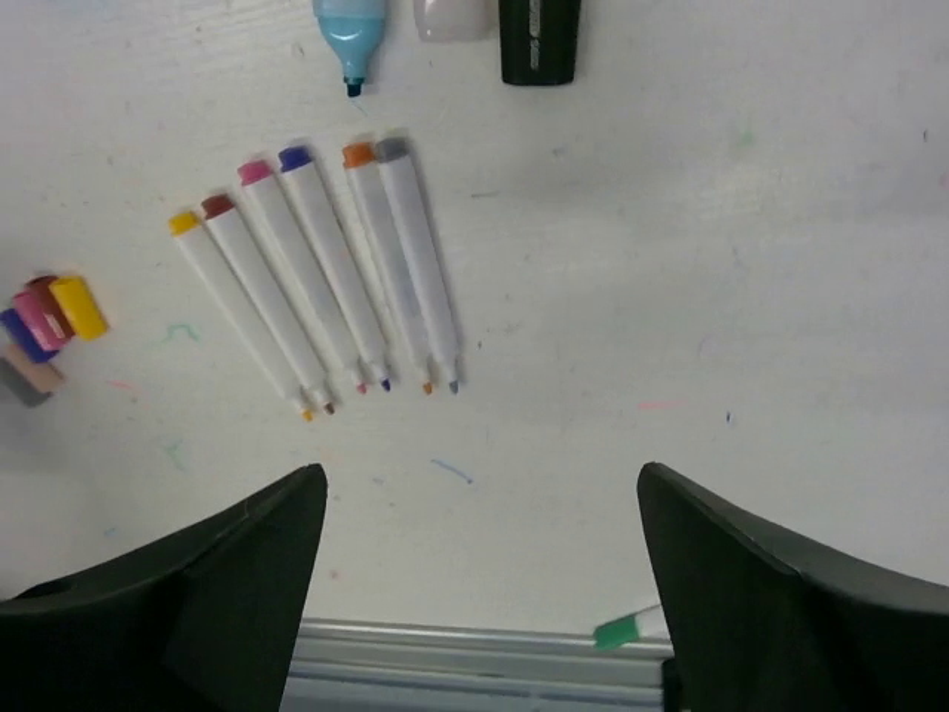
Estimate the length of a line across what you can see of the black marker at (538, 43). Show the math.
Real size ≈ 2.4 cm
Opposite edges: (500, 43), (576, 43)
Size in the image = 576 - 500 = 76 px
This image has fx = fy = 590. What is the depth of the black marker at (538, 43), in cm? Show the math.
Distance from the camera = focal length · real size / size in the image = 590 · 2.4 / 76 = 18.6 cm
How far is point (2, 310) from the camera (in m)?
0.300
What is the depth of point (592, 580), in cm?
32.6
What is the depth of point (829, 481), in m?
0.263
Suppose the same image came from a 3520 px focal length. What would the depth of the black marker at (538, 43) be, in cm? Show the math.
Distance from the camera = focal length · real size / size in the image = 3520 · 2.4 / 76 = 111.2 cm
